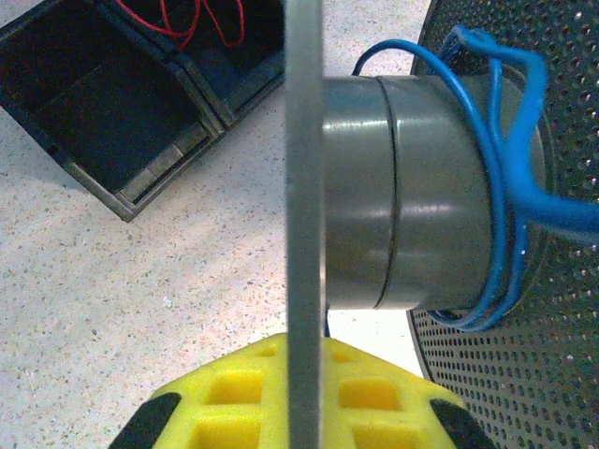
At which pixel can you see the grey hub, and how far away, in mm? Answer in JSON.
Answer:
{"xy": [402, 187], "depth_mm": 119}

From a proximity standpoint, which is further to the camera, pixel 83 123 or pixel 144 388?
pixel 83 123

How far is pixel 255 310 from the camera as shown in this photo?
0.32 meters

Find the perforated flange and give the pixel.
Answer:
(524,374)

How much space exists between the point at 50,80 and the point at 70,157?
13.9 cm

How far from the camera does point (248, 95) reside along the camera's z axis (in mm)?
340

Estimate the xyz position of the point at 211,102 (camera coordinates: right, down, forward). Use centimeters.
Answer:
(-7.6, -10.6, 31.6)

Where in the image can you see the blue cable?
[509,184]

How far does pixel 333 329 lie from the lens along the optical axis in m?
0.32

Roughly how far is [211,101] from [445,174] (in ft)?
0.82

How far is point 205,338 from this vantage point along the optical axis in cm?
30.8

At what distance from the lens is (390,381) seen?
0.227 ft

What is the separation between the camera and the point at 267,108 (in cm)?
37.8

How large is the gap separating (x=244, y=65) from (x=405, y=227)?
1.080 ft

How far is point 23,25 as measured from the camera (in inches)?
12.00

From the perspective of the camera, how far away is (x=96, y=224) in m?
0.33

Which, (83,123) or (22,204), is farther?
(83,123)

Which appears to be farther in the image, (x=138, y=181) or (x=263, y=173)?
(x=263, y=173)

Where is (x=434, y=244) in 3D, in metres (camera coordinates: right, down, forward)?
(0.046, 0.007, 0.123)

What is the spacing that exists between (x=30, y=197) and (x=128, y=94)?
0.14 meters
